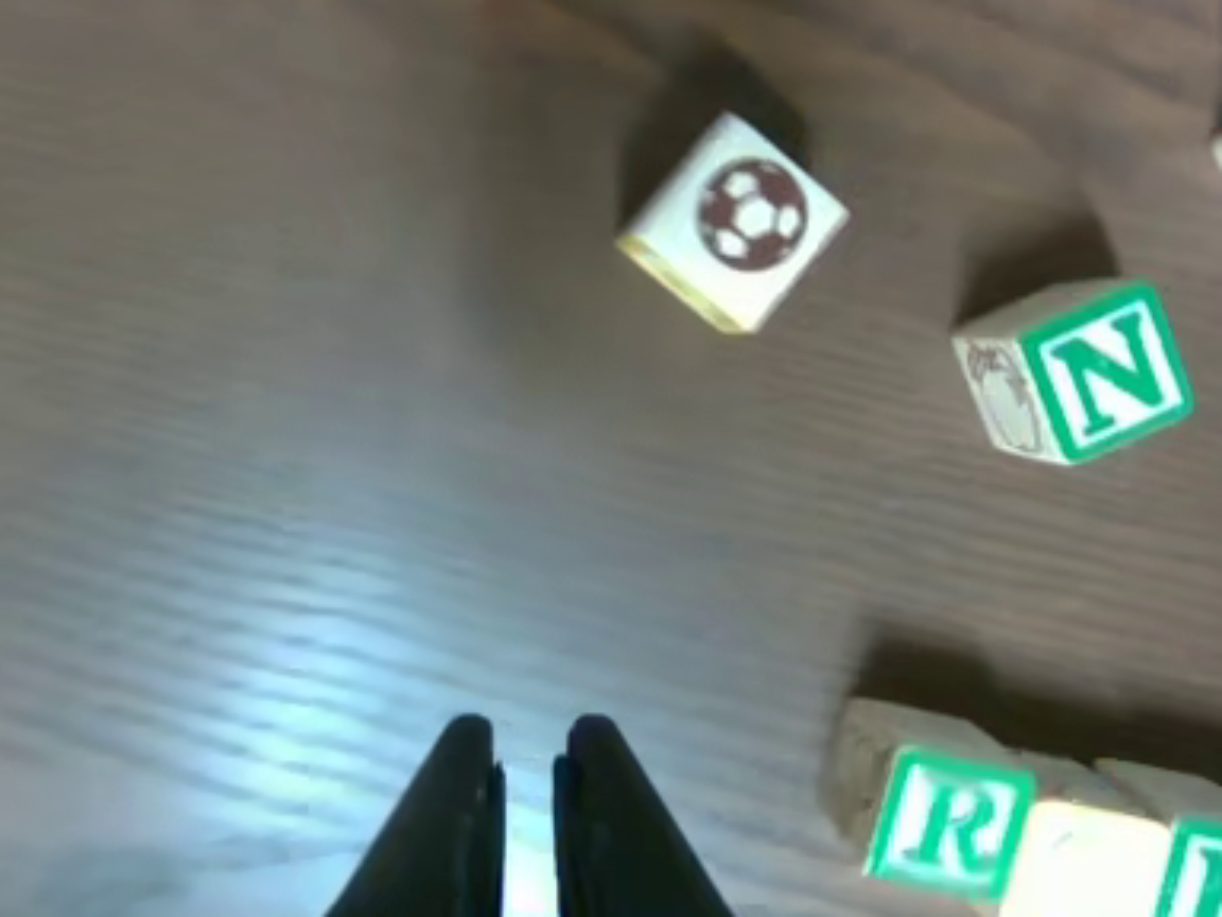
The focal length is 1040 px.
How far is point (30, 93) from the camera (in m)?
0.222
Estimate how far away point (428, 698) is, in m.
0.234
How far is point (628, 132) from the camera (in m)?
0.225
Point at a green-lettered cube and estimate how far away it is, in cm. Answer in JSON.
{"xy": [927, 788], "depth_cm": 20.7}
